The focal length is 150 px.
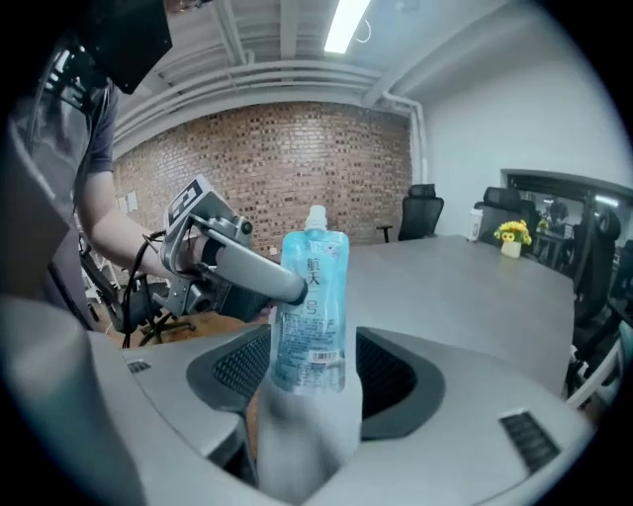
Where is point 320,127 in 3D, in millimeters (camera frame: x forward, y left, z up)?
(1584, -51, 1581)

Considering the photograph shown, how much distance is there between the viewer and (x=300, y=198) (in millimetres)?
1830

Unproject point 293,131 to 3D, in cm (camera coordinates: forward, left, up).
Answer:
(155.0, 29.5, 148.9)

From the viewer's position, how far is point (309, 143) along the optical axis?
1.632 meters

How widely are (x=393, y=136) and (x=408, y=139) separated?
0.315 m

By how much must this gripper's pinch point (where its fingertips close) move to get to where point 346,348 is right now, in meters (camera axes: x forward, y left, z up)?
(0.115, -0.057, -0.111)

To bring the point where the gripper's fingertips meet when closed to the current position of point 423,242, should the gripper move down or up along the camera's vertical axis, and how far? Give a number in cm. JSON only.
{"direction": "up", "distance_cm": 10.0}

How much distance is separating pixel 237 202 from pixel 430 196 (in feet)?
7.431

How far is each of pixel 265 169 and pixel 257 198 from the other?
0.370 m

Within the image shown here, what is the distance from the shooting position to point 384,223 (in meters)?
2.139

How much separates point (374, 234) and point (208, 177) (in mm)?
2439

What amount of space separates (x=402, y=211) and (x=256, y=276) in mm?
2542

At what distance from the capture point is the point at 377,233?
7.123ft

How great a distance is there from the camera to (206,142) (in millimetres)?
1376

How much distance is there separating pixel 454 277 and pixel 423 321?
26.1cm

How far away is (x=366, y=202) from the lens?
1.992m

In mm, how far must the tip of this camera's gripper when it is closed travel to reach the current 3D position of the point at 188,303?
128

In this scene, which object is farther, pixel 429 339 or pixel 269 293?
pixel 429 339

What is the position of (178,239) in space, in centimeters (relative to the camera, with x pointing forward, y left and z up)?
(11.2, 13.3, 1.1)

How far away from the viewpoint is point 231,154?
150.2 cm

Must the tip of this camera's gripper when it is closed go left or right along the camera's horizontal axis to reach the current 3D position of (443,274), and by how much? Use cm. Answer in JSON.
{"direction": "right", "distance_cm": 42.0}

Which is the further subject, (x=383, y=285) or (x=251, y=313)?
(x=383, y=285)

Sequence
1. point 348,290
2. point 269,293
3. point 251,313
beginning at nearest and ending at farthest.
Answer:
1. point 269,293
2. point 251,313
3. point 348,290

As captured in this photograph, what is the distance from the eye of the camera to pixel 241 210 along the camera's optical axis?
1744 mm

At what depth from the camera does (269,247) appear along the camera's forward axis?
1954 millimetres

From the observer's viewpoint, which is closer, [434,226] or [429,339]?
[429,339]

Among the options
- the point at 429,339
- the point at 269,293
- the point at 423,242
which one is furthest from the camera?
the point at 423,242
